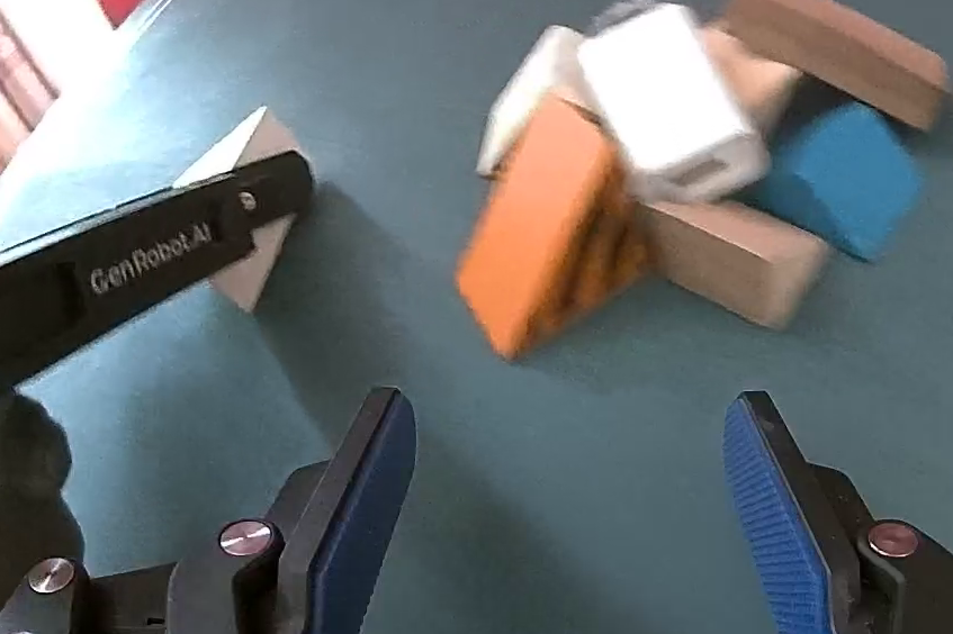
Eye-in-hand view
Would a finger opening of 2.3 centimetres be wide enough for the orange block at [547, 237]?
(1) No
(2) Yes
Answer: 1
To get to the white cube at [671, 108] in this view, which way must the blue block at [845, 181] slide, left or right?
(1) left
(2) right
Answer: 1
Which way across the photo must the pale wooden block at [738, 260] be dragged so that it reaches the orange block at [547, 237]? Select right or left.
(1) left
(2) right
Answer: 1
